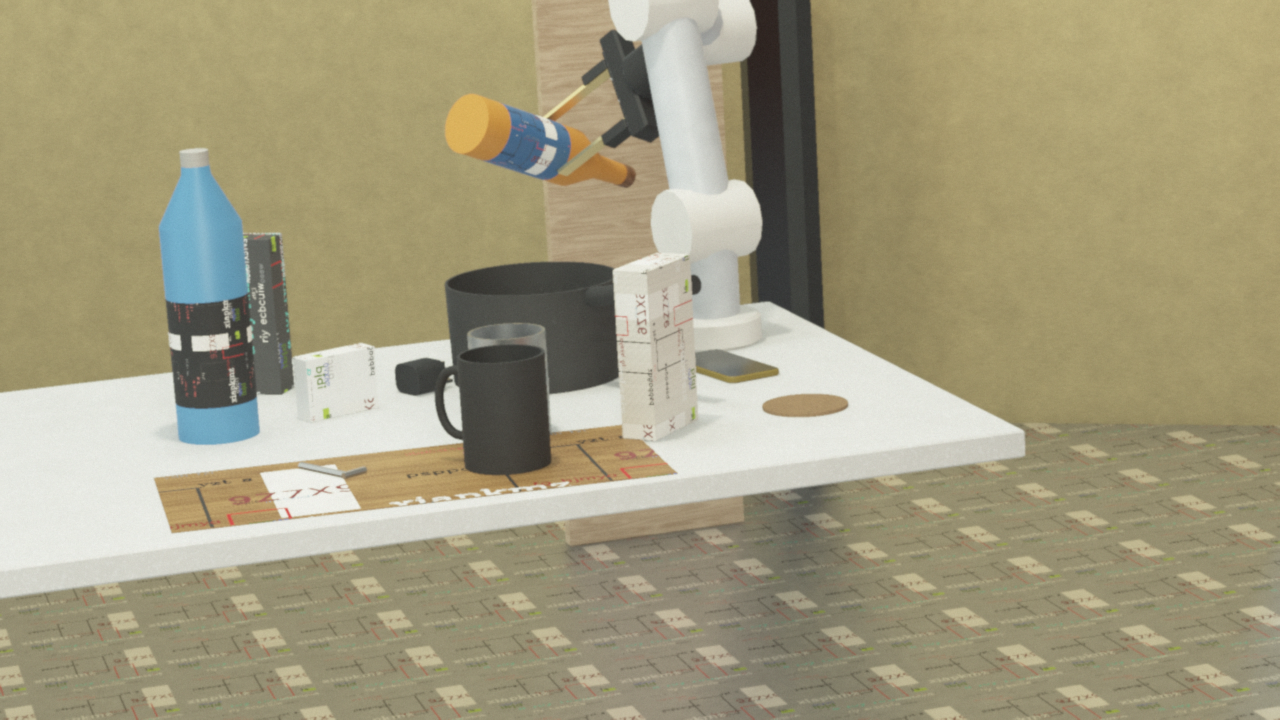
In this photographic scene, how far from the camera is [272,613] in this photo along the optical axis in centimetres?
528.3

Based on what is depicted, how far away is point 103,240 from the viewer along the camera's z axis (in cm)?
684.6

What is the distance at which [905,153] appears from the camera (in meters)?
6.287

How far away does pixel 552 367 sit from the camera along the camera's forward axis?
3206 millimetres

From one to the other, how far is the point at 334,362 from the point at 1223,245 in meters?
3.401

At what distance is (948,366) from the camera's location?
6.370 meters

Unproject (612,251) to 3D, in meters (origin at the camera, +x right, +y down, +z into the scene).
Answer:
(-0.053, -0.208, 5.503)

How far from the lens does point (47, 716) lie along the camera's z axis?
479.0cm

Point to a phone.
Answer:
(731, 367)

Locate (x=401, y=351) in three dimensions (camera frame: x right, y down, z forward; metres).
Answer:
(-0.289, -0.010, 3.479)

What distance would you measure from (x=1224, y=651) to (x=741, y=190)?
69.64 inches

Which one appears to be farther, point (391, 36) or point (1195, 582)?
point (391, 36)

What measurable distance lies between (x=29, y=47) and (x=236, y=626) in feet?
6.916

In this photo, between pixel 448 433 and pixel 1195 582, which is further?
pixel 1195 582

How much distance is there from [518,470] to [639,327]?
204mm

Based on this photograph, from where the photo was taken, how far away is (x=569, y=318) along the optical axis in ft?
10.500

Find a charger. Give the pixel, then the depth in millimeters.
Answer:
[418, 376], 3229 millimeters

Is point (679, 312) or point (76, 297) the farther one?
point (76, 297)

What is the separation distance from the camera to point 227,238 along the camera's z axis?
119.50 inches
